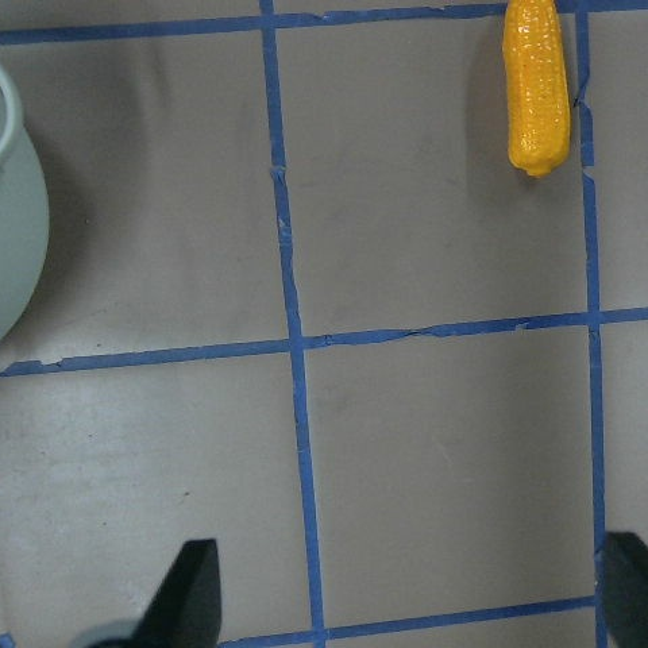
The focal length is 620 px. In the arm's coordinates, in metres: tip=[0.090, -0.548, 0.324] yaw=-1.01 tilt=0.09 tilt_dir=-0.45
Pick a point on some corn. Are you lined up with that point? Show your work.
Corn: pixel (537, 100)
Where the gripper would land: (346, 379)
Error right in the picture ≈ 0.135 m
Error up in the picture ≈ 0.198 m
Picture right, in the arm's axes = (cos(yaw), sin(yaw)) = (cos(-1.01), sin(-1.01)) = (0.532, -0.847)
Picture up, in the arm's axes = (-sin(yaw), cos(yaw)) = (0.847, 0.532)
Move = error right × picture right + error up × picture up = 0.135 × (0.532, -0.847) + 0.198 × (0.847, 0.532) = (0.240, -0.009) m
Target = tip + move = (0.090, -0.548) + (0.240, -0.009) = (0.330, -0.557) m
Length of the move = √(0.240² + (-0.009)²) = 0.240 m
Lined up (within 0.02 m)? 0.240 ≥ 0.02, so no
